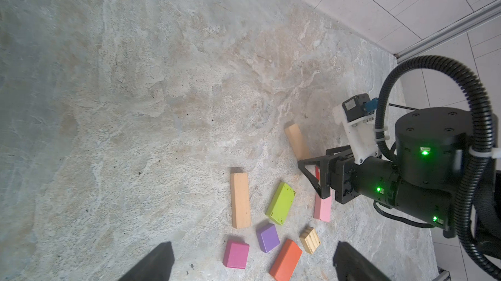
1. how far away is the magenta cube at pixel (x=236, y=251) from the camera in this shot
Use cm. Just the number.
25.9
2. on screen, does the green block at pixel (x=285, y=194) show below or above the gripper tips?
above
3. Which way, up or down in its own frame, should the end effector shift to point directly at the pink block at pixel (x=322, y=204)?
down
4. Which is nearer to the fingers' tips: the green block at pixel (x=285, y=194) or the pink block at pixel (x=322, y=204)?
green block
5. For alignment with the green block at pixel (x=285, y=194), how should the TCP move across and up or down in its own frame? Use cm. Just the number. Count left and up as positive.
(-5.8, -12.2)
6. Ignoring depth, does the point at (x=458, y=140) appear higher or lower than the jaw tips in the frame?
higher
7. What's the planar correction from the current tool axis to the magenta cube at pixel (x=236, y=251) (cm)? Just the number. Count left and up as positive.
(2.2, -15.1)
